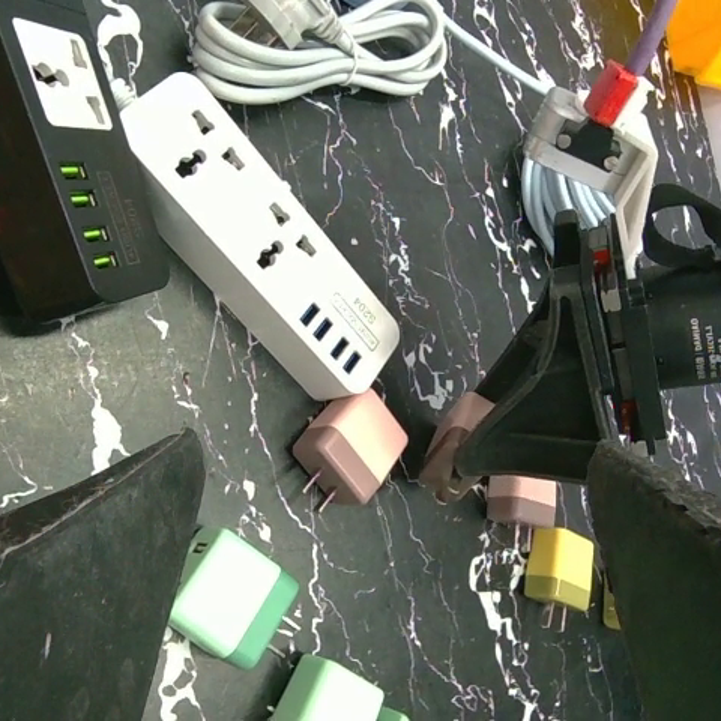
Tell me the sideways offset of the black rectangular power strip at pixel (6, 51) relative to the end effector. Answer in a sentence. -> The TCP must translate sideways to align with the black rectangular power strip at pixel (6, 51), by 12.0 centimeters left.
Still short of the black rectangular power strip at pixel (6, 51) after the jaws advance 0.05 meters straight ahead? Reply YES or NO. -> YES
